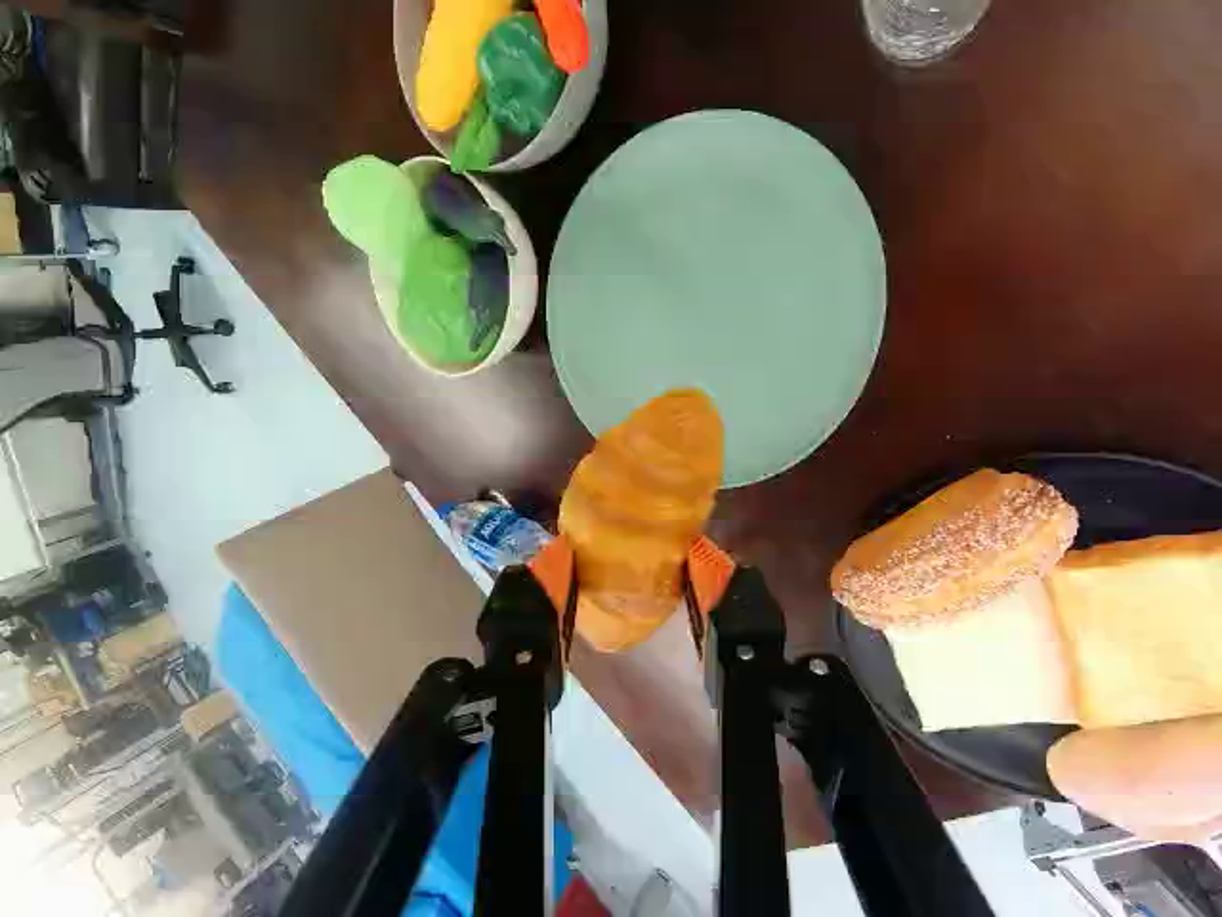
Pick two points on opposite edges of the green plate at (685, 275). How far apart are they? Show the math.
Real span ≈ 24.6 cm
Edge pixels: (564, 227), (874, 352)
Span in the image = √((874 - 564)² + (352 - 227)²) = 334 px
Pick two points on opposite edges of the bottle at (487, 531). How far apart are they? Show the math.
Real span ≈ 5.6 cm
Edge pixels: (470, 549), (510, 509)
Span in the image = √((510 - 470)² + (549 - 509)²) = 57 px
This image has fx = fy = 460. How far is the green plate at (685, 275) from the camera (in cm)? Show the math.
Distance = focal length · real span / span in the image = 460 · 24.6 / 334 = 33.9 cm
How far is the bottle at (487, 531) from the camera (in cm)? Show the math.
Distance = focal length · real span / span in the image = 460 · 5.6 / 57 = 45.2 cm
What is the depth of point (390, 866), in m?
0.090
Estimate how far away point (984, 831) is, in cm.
116.9
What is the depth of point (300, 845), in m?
4.311
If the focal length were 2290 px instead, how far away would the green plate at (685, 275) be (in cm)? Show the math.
Distance = focal length · real span / span in the image = 2290 · 24.6 / 334 = 168.7 cm
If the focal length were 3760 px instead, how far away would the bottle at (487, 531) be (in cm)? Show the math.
Distance = focal length · real span / span in the image = 3760 · 5.6 / 57 = 369.4 cm
